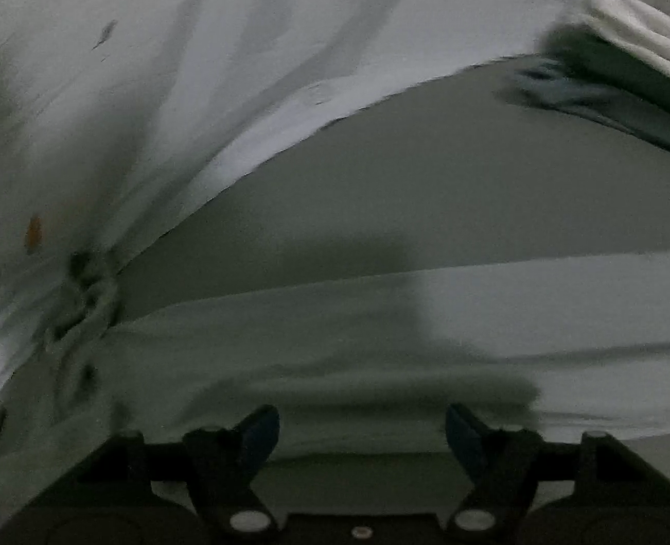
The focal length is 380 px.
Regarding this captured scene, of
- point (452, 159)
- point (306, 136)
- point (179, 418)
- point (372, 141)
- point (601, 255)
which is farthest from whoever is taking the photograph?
point (306, 136)

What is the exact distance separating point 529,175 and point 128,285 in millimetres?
403

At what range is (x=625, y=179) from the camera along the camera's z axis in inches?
7.03

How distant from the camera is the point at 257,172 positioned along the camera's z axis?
0.416 meters

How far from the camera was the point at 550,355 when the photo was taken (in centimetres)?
13.6

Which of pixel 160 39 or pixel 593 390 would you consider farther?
pixel 160 39

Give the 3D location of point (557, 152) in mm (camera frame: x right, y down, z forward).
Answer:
(147, -86, 220)

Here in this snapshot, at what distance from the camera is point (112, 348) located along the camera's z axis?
0.280 m

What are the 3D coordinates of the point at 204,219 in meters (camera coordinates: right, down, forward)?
(-0.141, -0.059, 0.396)

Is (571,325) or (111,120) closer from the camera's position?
(571,325)

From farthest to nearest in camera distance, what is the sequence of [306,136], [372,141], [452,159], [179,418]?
[306,136], [372,141], [452,159], [179,418]

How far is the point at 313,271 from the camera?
0.796 ft

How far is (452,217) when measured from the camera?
22.0 cm

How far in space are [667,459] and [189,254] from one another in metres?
0.381

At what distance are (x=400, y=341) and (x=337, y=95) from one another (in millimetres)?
353

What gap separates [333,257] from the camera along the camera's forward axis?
0.797 ft

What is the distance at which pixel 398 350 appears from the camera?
0.568 ft

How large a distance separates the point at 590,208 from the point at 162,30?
417 mm

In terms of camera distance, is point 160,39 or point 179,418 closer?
point 179,418

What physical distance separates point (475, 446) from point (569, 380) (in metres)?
0.062

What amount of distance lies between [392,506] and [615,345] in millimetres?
111

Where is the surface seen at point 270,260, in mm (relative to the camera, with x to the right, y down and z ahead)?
(-46, -9, 275)

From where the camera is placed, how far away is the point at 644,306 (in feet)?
0.415
